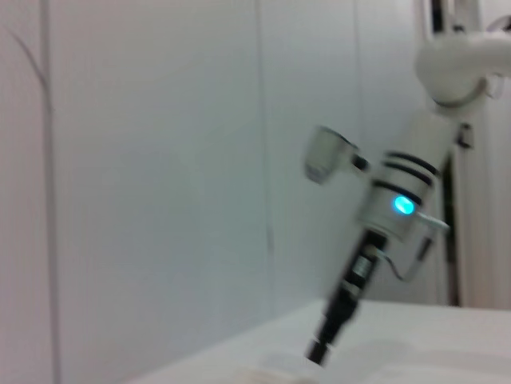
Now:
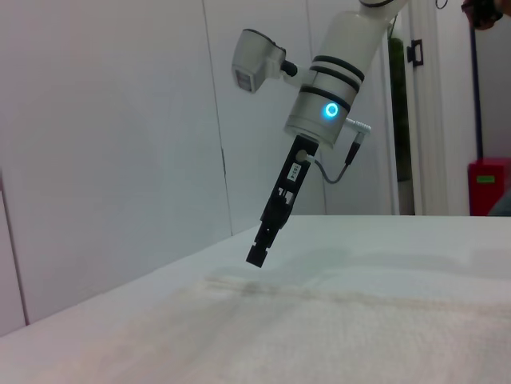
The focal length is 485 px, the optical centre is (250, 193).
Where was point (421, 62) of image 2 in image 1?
[471, 146]
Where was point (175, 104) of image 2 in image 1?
[232, 182]
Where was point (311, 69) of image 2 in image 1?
[383, 164]
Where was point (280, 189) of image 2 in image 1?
[346, 282]
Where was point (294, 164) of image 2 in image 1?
[360, 257]
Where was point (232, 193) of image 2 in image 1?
[281, 272]
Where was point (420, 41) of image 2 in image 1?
[470, 126]
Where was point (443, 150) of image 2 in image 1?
[494, 235]
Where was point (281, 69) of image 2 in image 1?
[351, 163]
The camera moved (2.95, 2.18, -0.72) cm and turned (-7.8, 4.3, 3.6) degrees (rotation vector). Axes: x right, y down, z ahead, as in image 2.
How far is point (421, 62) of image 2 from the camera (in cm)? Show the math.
Match in image 1: (471, 146)
Lens distortion: small
Corrected for the turn = (471, 146) rotated by (7.8, -4.3, -3.6) degrees = (428, 68)
Parallax in x = 428 - 421 = 7 px, too small to triangulate
Depth ≈ 249.7 cm
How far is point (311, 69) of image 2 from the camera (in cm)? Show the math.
Match in image 1: (383, 164)
Lens distortion: small
Corrected for the turn = (383, 164) rotated by (7.8, -4.3, -3.6) degrees = (342, 91)
Parallax in x = 342 - 311 = 31 px
Pixels from centre = 342 - 250 = 92 px
Depth = (focal length · move right - pixels from centre · move ahead) / parallax = (485 · 2.95 - 92 · (-0.72)) / 31 = (1430.75 - (-66.24)) / 31 = 1496.99 / 31 = 48.3 cm
